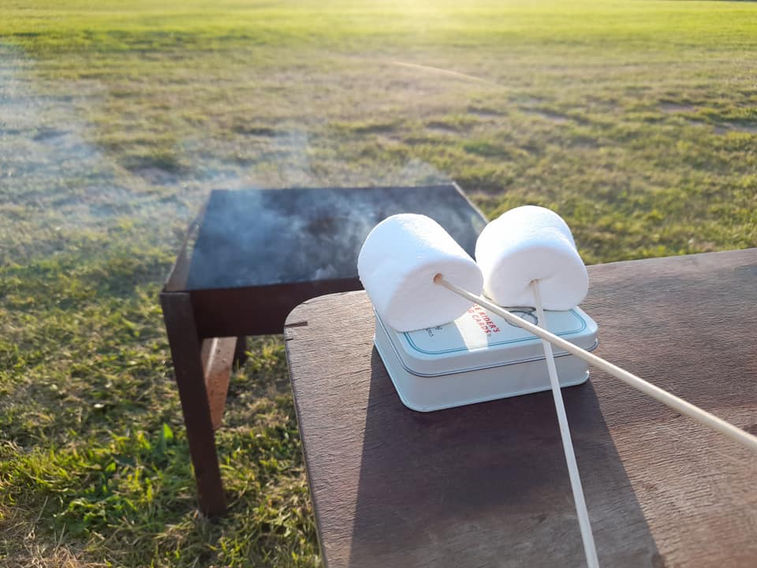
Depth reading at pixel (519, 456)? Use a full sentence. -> The distance from the camera to pixel (519, 456) is 29.7 cm.
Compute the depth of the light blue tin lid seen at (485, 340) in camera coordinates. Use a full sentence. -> From the viewpoint of this photo, the light blue tin lid seen at (485, 340) is 31.7 cm away.
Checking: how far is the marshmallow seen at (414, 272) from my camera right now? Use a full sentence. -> From the lens, the marshmallow seen at (414, 272) is about 30.9 cm away.
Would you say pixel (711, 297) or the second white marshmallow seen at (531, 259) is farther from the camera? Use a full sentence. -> Looking at pixel (711, 297) and the second white marshmallow seen at (531, 259), the one further back is pixel (711, 297).
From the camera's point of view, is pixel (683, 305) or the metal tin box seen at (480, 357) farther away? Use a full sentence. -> From the camera's viewpoint, the farther of the metal tin box seen at (480, 357) and pixel (683, 305) is pixel (683, 305).
